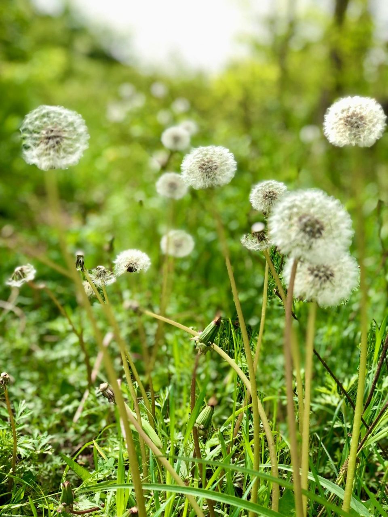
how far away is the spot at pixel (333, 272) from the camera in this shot 33.9 cm
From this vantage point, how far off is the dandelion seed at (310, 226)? 32.1 cm
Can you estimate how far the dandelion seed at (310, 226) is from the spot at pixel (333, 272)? 3.4 cm
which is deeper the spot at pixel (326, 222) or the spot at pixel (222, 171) the spot at pixel (222, 171)
